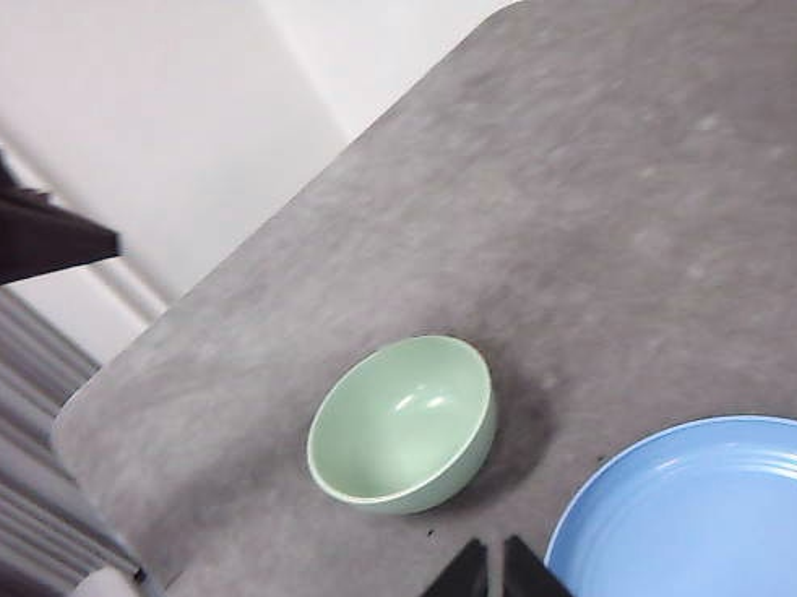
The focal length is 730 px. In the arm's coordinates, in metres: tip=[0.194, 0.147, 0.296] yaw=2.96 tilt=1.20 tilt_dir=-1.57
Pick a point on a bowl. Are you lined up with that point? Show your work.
Bowl: pixel (401, 433)
Where the gripper would land if lowered vertically: below the picture
Offset right in the picture: about -0.187 m
Offset up in the picture: about 0.300 m
Picture right, in the arm's axes = (cos(yaw), sin(yaw)) = (cos(2.96), sin(2.96)) = (-0.984, 0.181)
Picture up, in the arm's axes = (-sin(yaw), cos(yaw)) = (-0.181, -0.984)
Move = offset right * picture right + offset up * picture up = -0.187 * (-0.984, 0.181) + 0.300 * (-0.181, -0.984) = (0.130, -0.329) m
New position = tip + move = (0.194, 0.147) + (0.130, -0.329) = (0.324, -0.182) m
Length of the move = sqrt(0.130^2 + (-0.329)^2) = 0.354 m
Lined up (within 0.02 m)? 0.354 >= 0.02, so no
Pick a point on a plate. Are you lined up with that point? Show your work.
Plate: pixel (762, 560)
Where the gripper would land if lowered vertically: below the picture
Offset right in the picture: about 0.038 m
Offset up in the picture: about 0.143 m
Picture right, in the arm's axes = (cos(yaw), sin(yaw)) = (cos(2.96), sin(2.96)) = (-0.984, 0.181)
Picture up, in the arm's axes = (-sin(yaw), cos(yaw)) = (-0.181, -0.984)
Move = offset right * picture right + offset up * picture up = 0.038 * (-0.984, 0.181) + 0.143 * (-0.181, -0.984) = (-0.063, -0.134) m
New position = tip + move = (0.194, 0.147) + (-0.063, -0.134) = (0.131, 0.013) m
Length of the move = sqrt((-0.063)^2 + (-0.134)^2) = 0.148 m
Lined up (within 0.02 m)? 0.148 >= 0.02, so no
